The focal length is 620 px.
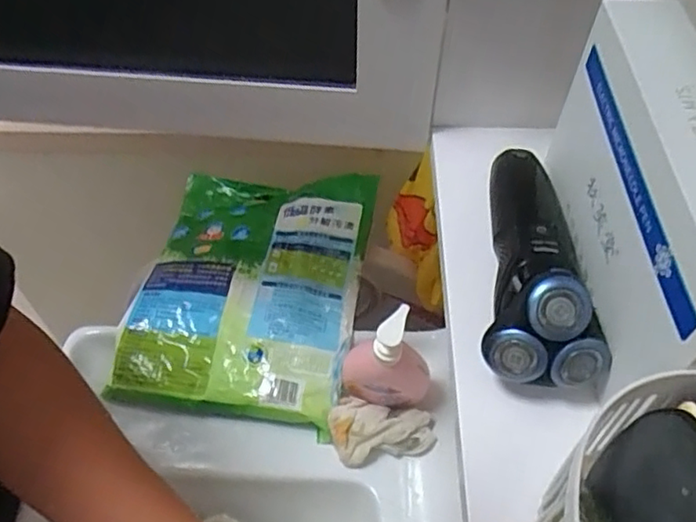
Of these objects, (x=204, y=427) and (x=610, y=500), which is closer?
(x=610, y=500)

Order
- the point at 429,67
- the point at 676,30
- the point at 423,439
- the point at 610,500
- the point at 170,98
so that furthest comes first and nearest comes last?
the point at 423,439 > the point at 170,98 > the point at 429,67 > the point at 676,30 > the point at 610,500

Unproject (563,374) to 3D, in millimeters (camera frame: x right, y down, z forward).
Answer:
(102, 53, 293)

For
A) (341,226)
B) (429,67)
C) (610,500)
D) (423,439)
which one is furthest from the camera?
(341,226)

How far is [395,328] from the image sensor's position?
1.725 ft

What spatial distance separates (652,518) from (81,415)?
36.9 centimetres

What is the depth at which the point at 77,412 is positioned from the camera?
17.25 inches

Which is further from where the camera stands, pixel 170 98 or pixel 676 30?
pixel 170 98

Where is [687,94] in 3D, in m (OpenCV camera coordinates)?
(0.144, -0.071, 0.264)

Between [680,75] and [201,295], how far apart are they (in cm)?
53.5

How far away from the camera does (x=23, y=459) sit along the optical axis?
1.352 ft

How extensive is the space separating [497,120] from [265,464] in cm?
43.4

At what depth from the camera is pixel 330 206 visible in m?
0.756

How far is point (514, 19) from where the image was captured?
14.73 inches

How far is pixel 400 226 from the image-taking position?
78.2cm

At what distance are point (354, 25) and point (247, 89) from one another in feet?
0.279

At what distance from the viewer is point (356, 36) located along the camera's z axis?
0.372 m

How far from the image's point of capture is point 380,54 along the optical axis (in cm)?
37.7

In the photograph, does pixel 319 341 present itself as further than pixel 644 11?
Yes

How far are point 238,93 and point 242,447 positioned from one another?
0.405 m

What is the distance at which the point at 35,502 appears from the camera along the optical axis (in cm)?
42.4

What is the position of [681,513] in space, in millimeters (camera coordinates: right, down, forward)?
(112, 85, 208)

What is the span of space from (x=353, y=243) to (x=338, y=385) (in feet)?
0.565
